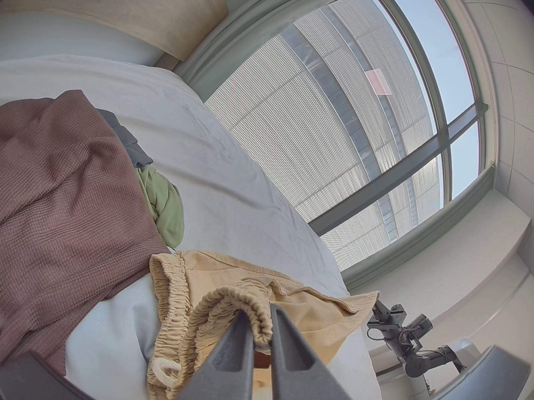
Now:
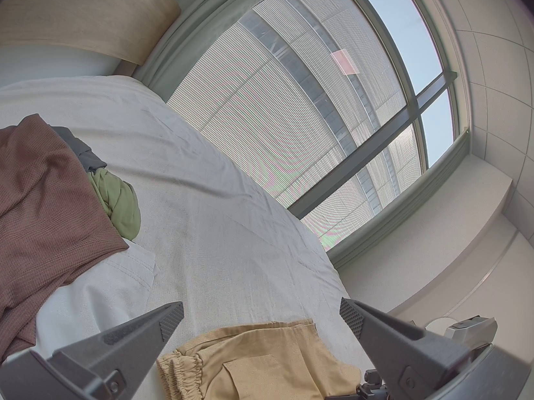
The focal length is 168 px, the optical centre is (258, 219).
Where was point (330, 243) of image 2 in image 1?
[341, 264]
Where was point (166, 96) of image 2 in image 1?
[205, 96]
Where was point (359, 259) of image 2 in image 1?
[372, 283]
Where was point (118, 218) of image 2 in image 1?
[164, 224]
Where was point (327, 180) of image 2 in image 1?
[351, 201]
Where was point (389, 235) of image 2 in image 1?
[404, 263]
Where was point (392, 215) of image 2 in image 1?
[410, 243]
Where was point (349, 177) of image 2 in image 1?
[372, 201]
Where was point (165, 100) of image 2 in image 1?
[203, 100]
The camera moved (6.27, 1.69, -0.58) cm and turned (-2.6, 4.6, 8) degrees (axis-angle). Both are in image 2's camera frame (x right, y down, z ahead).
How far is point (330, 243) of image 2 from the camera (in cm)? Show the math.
Same point in image 1: (341, 264)
Lens distortion: too large to triangulate
Estimated depth ≈ 182.8 cm
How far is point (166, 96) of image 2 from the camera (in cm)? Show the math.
Same point in image 1: (205, 96)
Lens distortion: too large to triangulate
Estimated depth ≈ 77.6 cm
